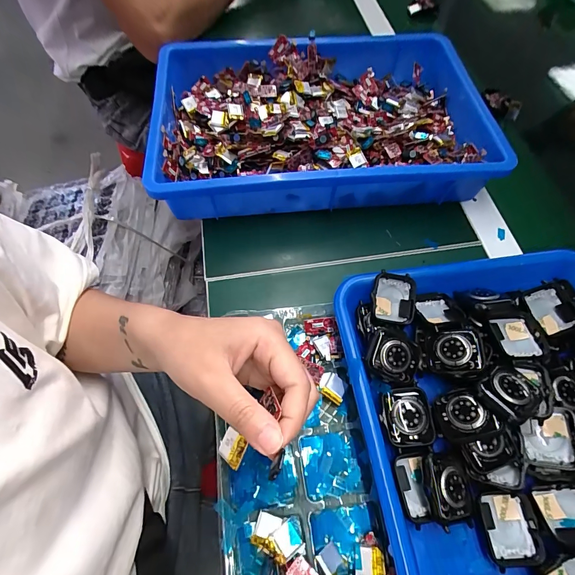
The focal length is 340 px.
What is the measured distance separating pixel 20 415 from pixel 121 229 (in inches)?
23.84

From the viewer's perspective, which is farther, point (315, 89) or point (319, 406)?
point (315, 89)

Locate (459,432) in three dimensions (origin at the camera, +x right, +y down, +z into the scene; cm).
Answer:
(12.1, 10.2, 23.7)

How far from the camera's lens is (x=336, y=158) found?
0.373m

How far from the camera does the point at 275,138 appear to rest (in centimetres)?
37.9

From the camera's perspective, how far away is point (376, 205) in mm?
372

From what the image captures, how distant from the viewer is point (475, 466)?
0.238m

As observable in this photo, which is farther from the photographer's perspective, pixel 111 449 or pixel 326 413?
pixel 111 449

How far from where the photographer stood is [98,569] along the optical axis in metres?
0.224

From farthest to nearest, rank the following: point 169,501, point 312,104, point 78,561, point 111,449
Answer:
1. point 312,104
2. point 169,501
3. point 111,449
4. point 78,561

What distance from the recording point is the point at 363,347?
0.267 meters

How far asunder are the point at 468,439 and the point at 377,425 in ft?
0.199

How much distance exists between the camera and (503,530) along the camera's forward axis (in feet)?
0.753

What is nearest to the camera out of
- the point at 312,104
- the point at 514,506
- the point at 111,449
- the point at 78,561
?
the point at 78,561

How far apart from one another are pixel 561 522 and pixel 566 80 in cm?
138.5

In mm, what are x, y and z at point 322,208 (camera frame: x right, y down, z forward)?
(38, -86, 369)

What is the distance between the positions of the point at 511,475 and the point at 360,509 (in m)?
0.109

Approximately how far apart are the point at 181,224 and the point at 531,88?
1229 mm

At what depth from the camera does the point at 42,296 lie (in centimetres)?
27.6

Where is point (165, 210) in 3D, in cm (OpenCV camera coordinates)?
(-29.9, -18.8, 82.7)

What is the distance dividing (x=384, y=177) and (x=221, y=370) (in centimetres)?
23.7

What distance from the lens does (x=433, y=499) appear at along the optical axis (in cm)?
22.2
